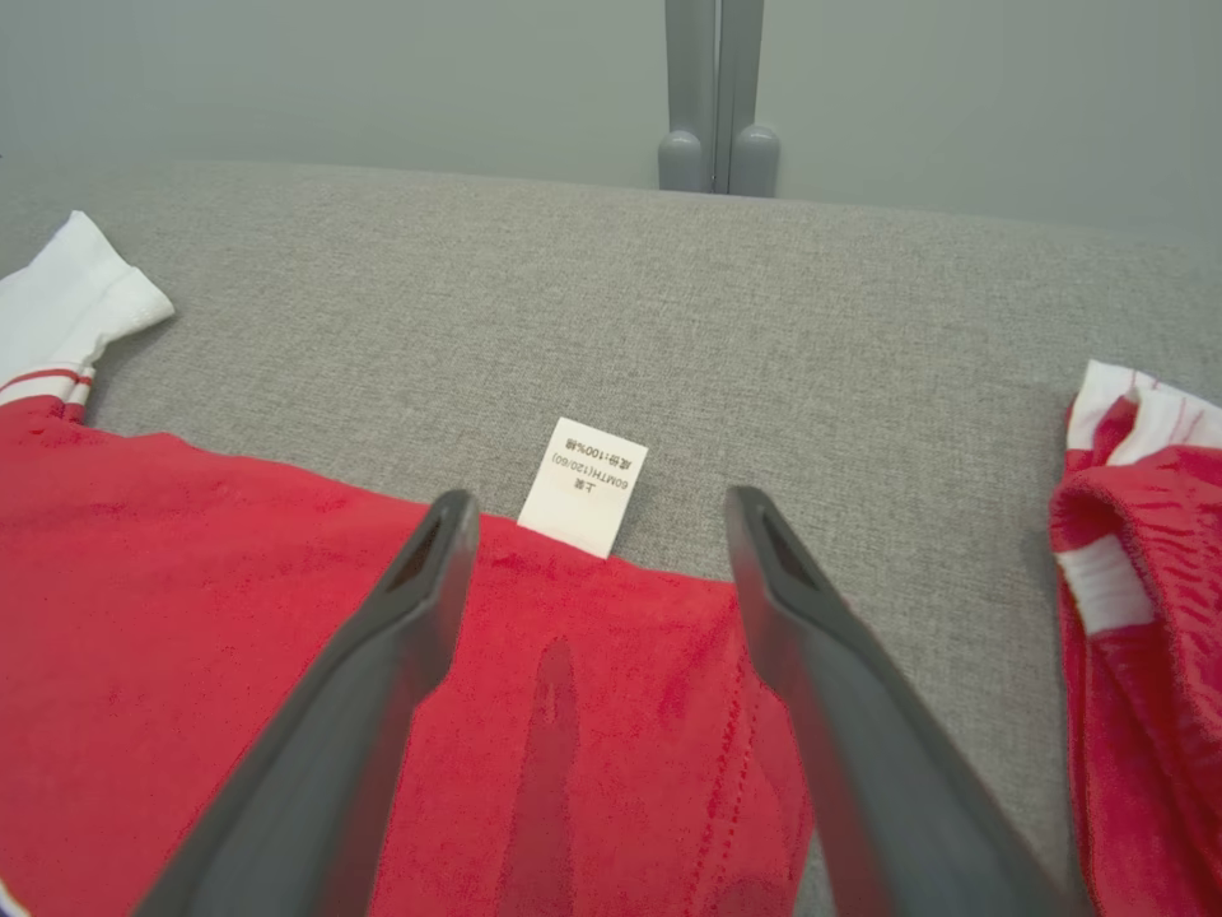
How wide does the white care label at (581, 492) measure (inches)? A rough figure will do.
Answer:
1
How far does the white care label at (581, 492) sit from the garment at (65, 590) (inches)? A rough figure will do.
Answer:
6
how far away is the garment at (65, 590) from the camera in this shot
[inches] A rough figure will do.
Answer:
7
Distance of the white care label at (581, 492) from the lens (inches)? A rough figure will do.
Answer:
6
